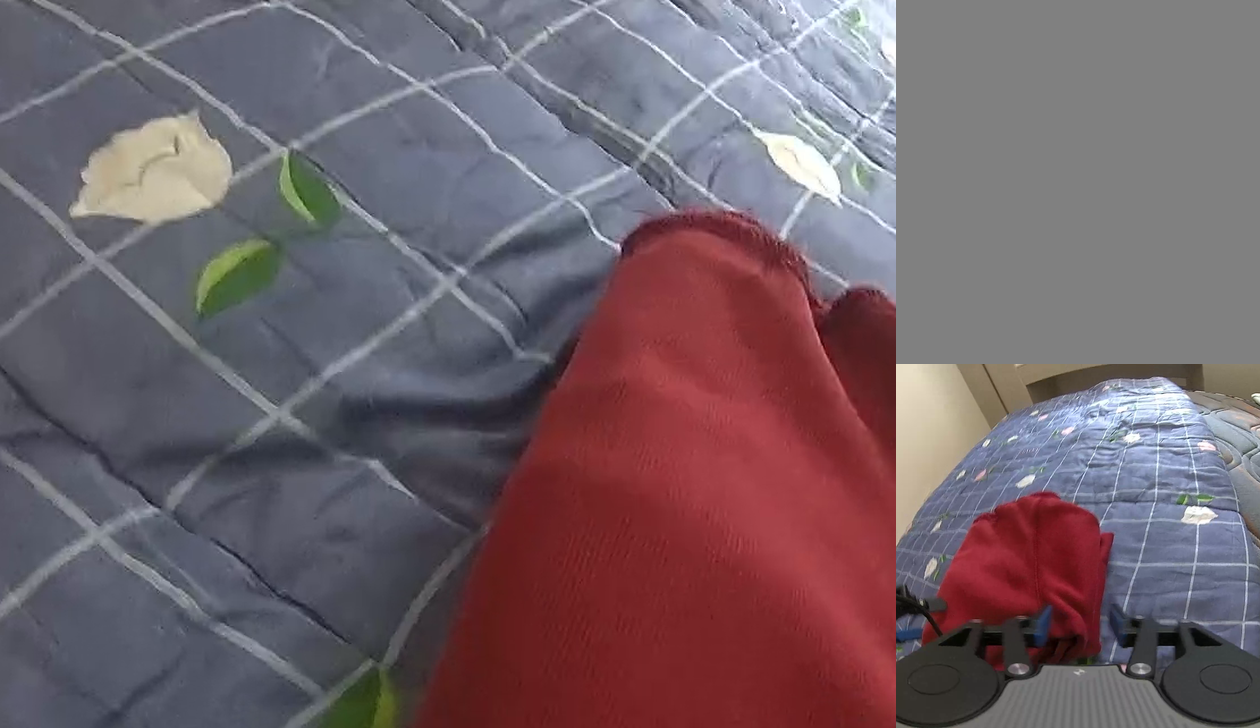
### closer one? the small dark-red knit garment seen at (x=760, y=591) / the point at (x=115, y=224)
It's the small dark-red knit garment seen at (x=760, y=591).

### Need depth of the point at (x=120, y=45) from the camera. No need to be exact.
Close to 27 cm.

### Distance from the point at (x=111, y=22) to the small dark-red knit garment seen at (x=760, y=591)? No need to be exact.
Roughly 28 cm.

### Farther one, the point at (x=129, y=230) or the point at (x=206, y=665)?
The point at (x=129, y=230) is further.

### How far apart are the point at (x=828, y=247) and the point at (x=428, y=204) in real space, point to point? No need to be exact.
Roughly 19 cm.

### which one closer to camera, the point at (x=828, y=247) or the point at (x=428, y=204)?
It's the point at (x=428, y=204).

### Depth estimate for the point at (x=111, y=22), please. No need to be exact.
Approximately 27 cm.

### I need the actual distance from the point at (x=120, y=45) to the point at (x=115, y=224), not the on-screen one. No need to be exact.
It's about 8 cm.

